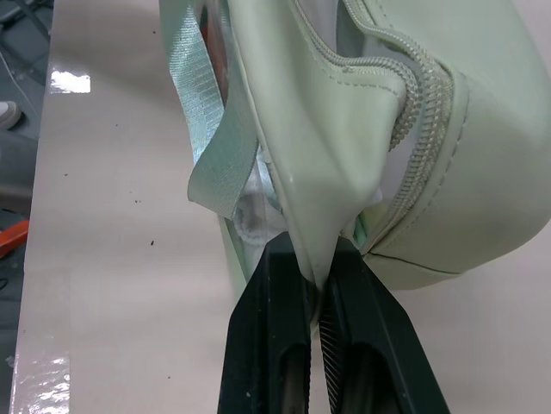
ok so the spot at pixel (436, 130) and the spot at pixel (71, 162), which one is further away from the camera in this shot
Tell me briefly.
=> The spot at pixel (71, 162), it's more distant.
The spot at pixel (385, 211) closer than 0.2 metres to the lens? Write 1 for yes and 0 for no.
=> 1
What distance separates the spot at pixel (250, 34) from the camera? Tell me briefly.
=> Depth: 0.072 metres.
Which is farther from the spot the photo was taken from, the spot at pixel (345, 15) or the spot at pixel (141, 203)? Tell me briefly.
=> The spot at pixel (141, 203).
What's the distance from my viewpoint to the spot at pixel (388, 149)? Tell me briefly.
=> I'd say 0.069 metres.
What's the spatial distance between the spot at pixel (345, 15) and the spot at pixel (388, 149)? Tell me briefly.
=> About 0.045 metres apart.
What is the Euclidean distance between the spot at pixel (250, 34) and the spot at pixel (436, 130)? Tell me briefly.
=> The distance is about 0.043 metres.
